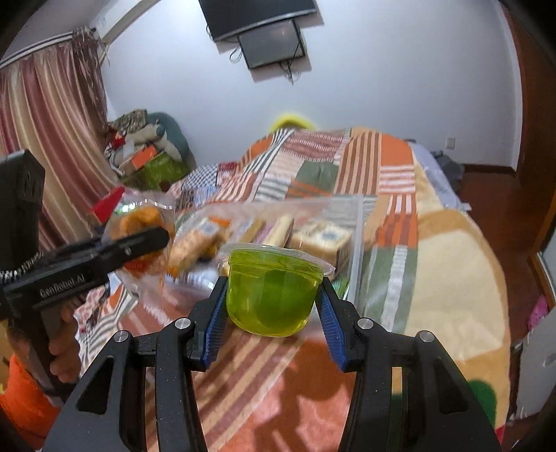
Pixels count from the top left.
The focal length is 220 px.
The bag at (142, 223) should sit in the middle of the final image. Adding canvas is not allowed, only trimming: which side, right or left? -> right
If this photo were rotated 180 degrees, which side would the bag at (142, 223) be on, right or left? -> right
